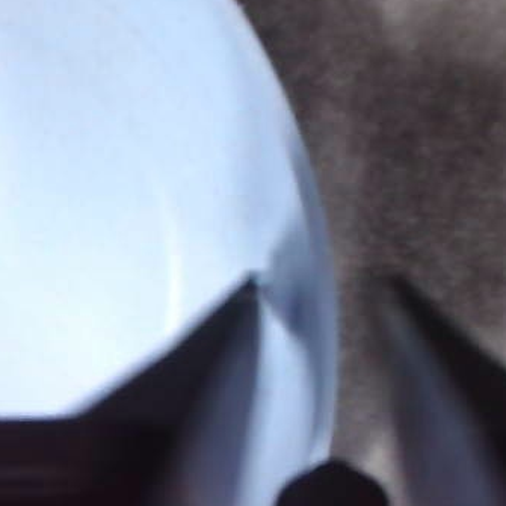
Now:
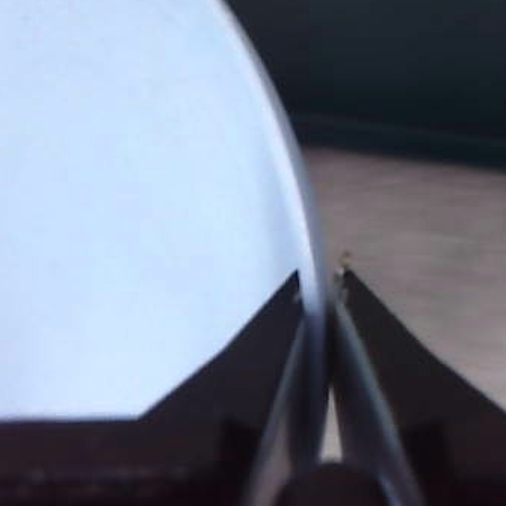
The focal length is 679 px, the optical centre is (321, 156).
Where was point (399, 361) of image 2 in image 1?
on the gripper
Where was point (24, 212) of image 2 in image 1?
out of view
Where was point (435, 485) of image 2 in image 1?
on the gripper
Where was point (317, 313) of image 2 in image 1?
on the gripper
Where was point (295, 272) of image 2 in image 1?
on the gripper
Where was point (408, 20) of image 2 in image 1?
out of view
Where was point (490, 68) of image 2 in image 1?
out of view
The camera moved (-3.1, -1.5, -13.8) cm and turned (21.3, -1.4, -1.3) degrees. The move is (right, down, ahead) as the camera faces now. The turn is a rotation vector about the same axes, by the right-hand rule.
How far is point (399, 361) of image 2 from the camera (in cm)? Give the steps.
Same point in image 1: it moves with the camera, so can't triangulate
Depth by eye ≈ 9.4 cm
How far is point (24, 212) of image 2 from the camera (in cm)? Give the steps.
Same point in image 1: out of view, so can't triangulate
Depth by eye ≈ 18.2 cm
